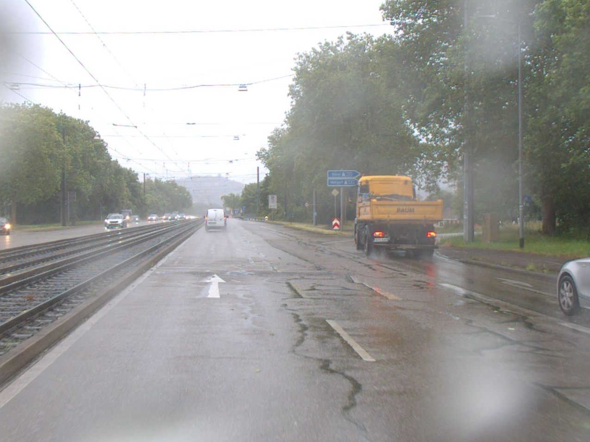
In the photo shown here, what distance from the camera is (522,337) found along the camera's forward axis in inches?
384

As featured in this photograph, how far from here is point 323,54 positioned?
67.4m

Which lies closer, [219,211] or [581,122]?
[581,122]

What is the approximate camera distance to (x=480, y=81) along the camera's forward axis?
3293 centimetres

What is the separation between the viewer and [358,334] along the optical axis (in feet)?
32.2

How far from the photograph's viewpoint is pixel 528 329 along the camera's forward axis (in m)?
10.5

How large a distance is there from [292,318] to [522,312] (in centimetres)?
378

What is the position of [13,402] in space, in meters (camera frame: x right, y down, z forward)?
(-2.28, 1.40, 5.97)

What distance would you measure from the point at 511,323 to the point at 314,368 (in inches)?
189

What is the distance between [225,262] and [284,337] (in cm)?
1423

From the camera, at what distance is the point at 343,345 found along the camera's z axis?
884 cm

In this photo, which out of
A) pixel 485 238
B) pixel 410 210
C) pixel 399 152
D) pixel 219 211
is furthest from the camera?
pixel 399 152

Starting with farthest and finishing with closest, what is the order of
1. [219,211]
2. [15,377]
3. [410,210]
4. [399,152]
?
1. [399,152]
2. [219,211]
3. [410,210]
4. [15,377]

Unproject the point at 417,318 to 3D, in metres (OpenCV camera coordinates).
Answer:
(1.85, 1.41, 11.45)

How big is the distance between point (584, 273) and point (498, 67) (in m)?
22.8

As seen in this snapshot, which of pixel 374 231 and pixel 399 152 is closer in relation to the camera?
pixel 374 231

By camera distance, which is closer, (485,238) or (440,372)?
(440,372)

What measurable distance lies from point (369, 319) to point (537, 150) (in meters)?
22.9

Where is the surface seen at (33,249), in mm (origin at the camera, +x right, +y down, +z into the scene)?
(-11582, 1186, 32655)

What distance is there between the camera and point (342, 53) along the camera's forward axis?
65.9 meters

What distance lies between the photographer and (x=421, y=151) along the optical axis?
219ft

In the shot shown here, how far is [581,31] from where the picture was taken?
2321 centimetres

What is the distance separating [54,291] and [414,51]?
33346mm
